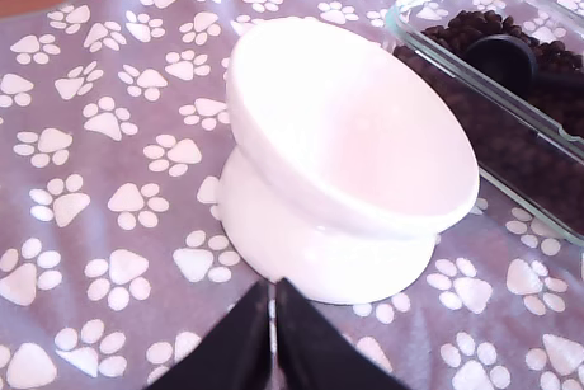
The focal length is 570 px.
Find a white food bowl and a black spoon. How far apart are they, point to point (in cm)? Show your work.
White food bowl: at (352, 165), depth ≈ 29.5 cm
Black spoon: at (502, 57), depth ≈ 34.6 cm
Difference in the image plane ≈ 11.8 cm
Depth difference = 34.6 - 29.5 = 5.1 cm
Total distance = sqrt(difference in the image plane^2 + depth difference^2) = sqrt(11.8^2 + 5.1^2) = 12.9 cm
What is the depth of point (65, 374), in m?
0.231
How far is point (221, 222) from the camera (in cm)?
30.4
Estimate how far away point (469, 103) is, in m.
0.325
